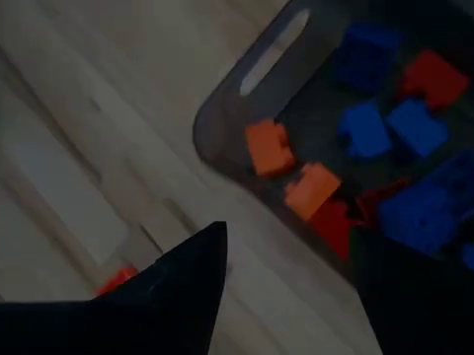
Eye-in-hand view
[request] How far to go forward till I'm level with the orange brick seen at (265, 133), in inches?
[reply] ~4.0 in
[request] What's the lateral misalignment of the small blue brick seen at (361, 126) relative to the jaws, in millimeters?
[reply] right 49 mm
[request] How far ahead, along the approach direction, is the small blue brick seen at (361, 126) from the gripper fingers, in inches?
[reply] ~3.6 in
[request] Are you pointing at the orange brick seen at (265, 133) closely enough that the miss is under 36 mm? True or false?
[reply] true
